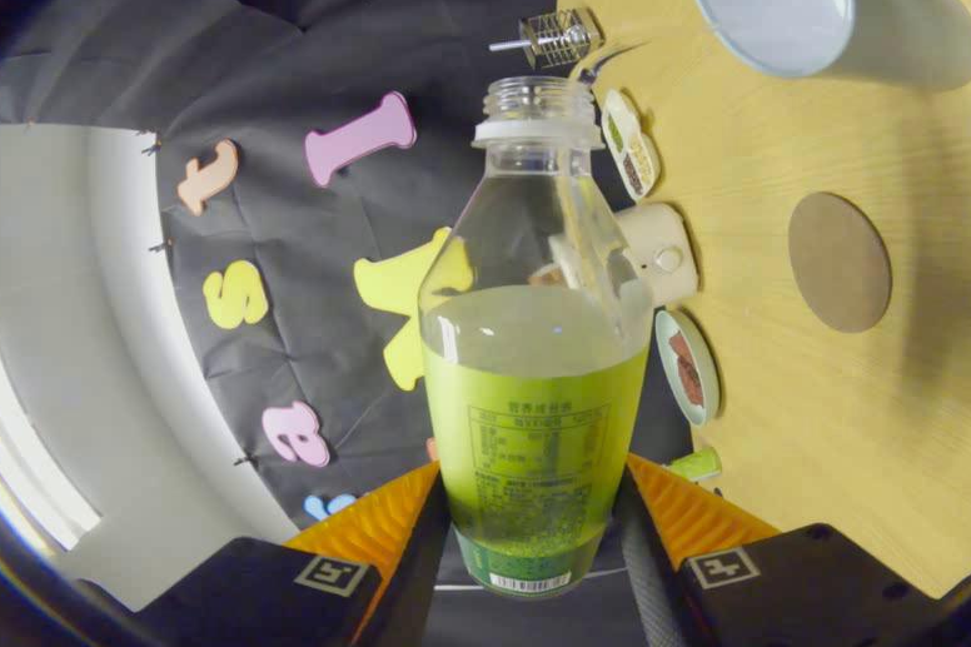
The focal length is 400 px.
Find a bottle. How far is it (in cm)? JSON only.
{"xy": [536, 309], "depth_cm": 8.5}
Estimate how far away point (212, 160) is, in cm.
76.2
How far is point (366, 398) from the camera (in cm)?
86.0
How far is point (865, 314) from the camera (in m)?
0.215
